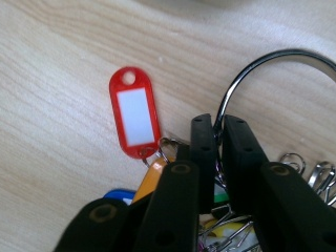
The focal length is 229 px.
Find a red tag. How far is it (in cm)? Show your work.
Position in the image: (134, 111)
Endpoints: (126, 67), (144, 158)
Size in the image = sqrt((144 - 126)^2 + (158 - 67)^2) = 93 px
Physical size ≈ 4.8 cm
Depth = focal length * physical size / size in the image = 229 * 4.8 / 93 = 11.8 cm
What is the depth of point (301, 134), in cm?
12.4
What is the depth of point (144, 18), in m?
0.115
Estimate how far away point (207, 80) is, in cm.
12.0
